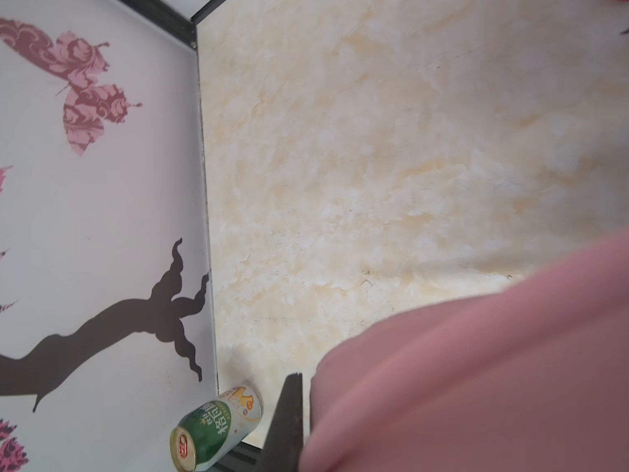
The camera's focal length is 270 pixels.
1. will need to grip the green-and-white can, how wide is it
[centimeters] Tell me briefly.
Somewhere near 6.6 cm.
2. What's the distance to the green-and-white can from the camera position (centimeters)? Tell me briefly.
35.6 cm, roughly.
